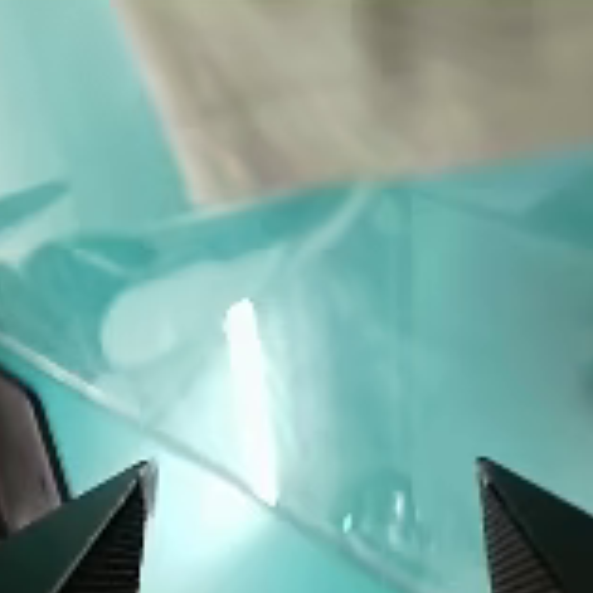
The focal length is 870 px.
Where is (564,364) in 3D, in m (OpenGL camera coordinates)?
(0.046, -0.012, -0.150)

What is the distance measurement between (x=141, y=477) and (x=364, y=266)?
6.0 centimetres

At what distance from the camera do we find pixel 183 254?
215 mm

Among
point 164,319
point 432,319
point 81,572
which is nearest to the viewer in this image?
point 81,572

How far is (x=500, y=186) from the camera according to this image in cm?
14.3

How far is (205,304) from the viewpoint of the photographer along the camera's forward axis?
0.22 m

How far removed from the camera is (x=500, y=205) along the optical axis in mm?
145

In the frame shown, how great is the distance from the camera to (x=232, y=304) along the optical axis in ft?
0.69

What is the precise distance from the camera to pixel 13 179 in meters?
0.26

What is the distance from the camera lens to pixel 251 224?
192 millimetres

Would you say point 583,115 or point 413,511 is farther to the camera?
point 413,511

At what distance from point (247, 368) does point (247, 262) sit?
3.3 cm

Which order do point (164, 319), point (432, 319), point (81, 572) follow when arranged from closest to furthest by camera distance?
point (81, 572) → point (432, 319) → point (164, 319)

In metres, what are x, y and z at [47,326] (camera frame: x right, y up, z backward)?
(-0.086, -0.010, -0.294)

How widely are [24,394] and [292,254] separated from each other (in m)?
0.19

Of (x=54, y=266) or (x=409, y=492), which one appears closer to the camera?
(x=409, y=492)

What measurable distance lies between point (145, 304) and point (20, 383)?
124 mm

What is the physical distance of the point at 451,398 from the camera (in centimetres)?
17.1

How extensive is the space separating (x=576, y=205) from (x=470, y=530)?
84mm

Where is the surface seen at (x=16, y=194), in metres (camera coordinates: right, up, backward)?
(-0.086, 0.031, -0.265)

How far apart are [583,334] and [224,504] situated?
147mm

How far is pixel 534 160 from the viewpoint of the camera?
137 millimetres

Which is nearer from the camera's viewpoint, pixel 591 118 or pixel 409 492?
pixel 591 118
